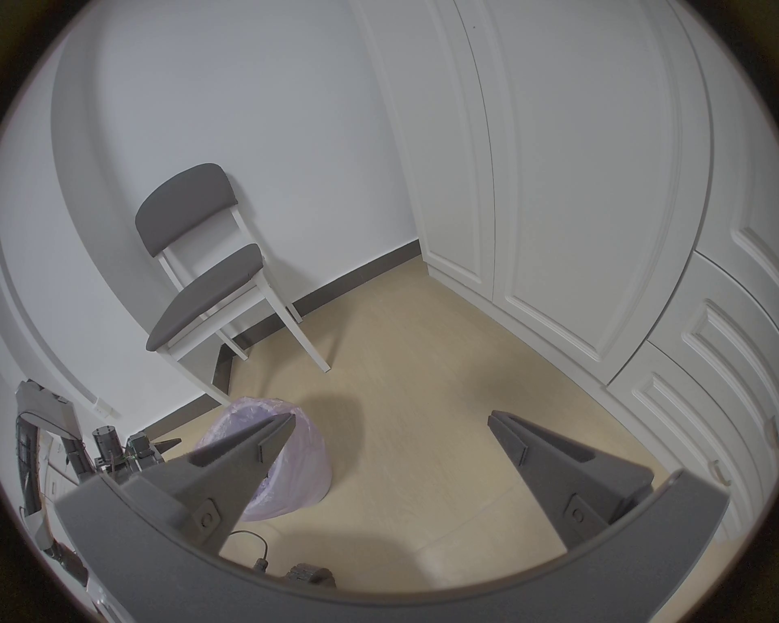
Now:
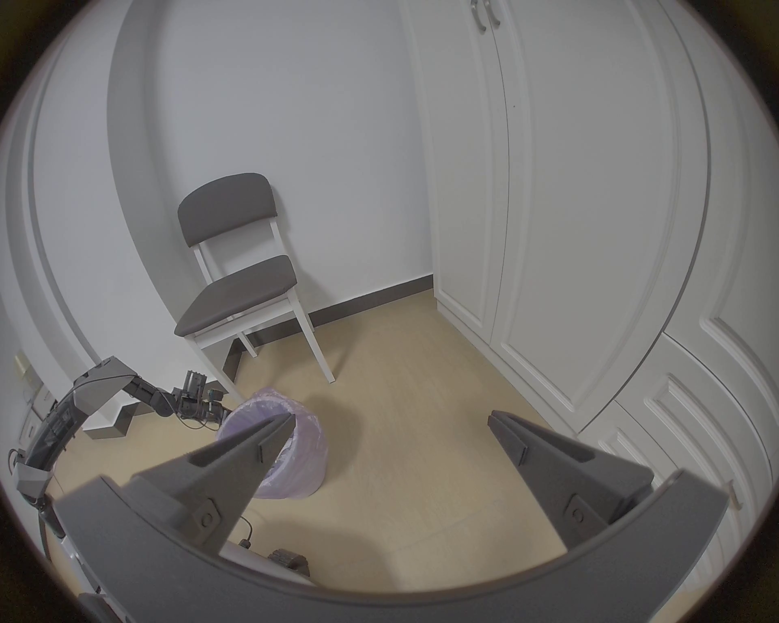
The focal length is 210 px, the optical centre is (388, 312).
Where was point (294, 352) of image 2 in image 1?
[285, 347]
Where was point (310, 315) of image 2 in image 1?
[295, 304]
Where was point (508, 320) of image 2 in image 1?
[510, 268]
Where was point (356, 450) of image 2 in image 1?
[363, 441]
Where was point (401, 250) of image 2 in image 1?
[379, 218]
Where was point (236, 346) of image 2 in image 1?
[224, 352]
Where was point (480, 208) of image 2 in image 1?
[458, 148]
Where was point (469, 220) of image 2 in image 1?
[447, 164]
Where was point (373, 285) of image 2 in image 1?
[357, 260]
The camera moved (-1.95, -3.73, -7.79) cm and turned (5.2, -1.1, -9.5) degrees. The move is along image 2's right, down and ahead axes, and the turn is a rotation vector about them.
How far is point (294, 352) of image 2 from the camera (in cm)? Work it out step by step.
In image 1: (285, 347)
Lens distortion: too large to triangulate
Estimated depth ≈ 94.5 cm
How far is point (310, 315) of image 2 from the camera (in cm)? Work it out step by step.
In image 1: (295, 304)
Lens distortion: small
Corrected for the turn = (295, 304) rotated by (-5.2, 1.1, 9.5) degrees = (301, 308)
Parallax in x = 301 - 310 = -9 px, too small to triangulate
Estimated depth ≈ 104.6 cm
